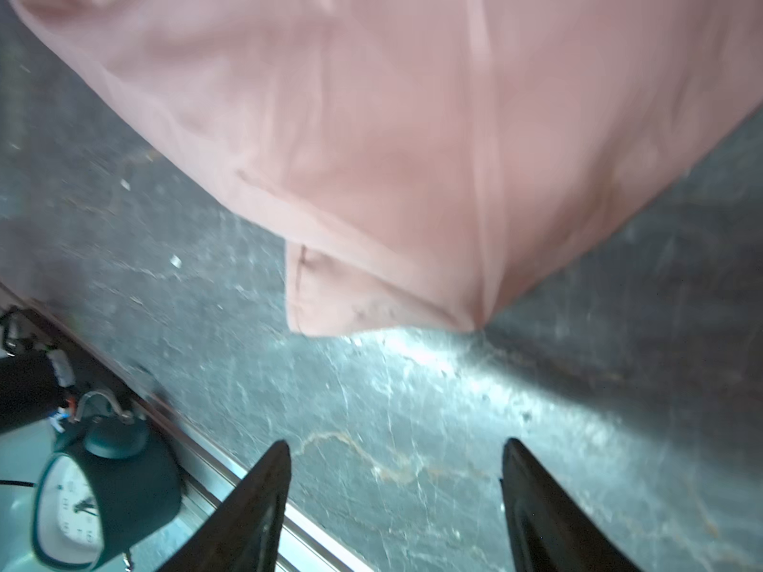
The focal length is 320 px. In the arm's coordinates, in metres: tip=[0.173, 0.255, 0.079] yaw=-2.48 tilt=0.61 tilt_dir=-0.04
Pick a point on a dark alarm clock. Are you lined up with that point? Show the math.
Dark alarm clock: at (88, 485)
Going straight down, the gripper lands at: (454, 377)
Offset right in the image: about -0.228 m
Offset up in the image: about -0.088 m
Image right, in the arm's axes = (cos(yaw), sin(yaw)) = (cos(-2.48), sin(-2.48)) = (-0.789, -0.614)
Image up, in the arm's axes = (-sin(yaw), cos(yaw)) = (0.614, -0.789)
Move = offset right * image right + offset up * image up = -0.228 * (-0.789, -0.614) + (-0.088) * (0.614, -0.789) = (0.126, 0.209) m
Goal = tip + move = (0.173, 0.255) + (0.126, 0.209) = (0.299, 0.464) m
Length of the move = sqrt(0.126^2 + 0.209^2) = 0.244 m
Lined up (within 0.02 m)? 0.244 >= 0.02, so no
